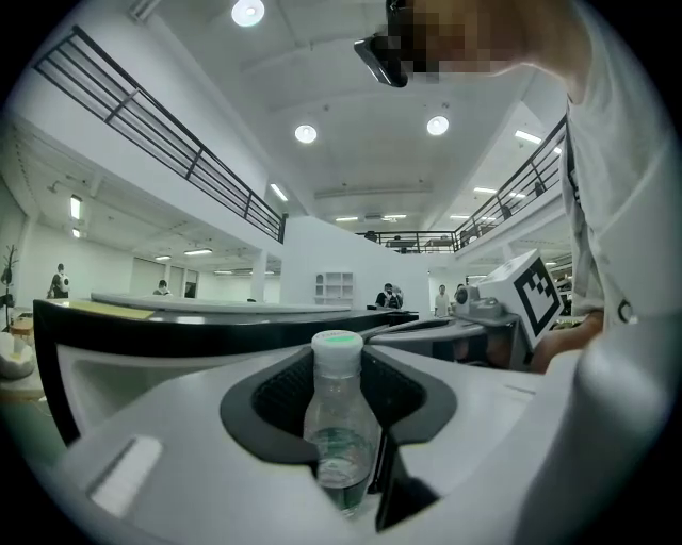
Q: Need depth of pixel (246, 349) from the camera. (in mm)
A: approximately 103 millimetres
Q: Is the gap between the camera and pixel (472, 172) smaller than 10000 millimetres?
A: yes
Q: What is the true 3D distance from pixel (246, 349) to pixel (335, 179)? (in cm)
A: approximately 675.1 centimetres
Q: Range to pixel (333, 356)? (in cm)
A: approximately 10.3 centimetres
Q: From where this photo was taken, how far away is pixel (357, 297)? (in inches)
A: approximately 153.8 inches
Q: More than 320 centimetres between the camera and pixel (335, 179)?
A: yes
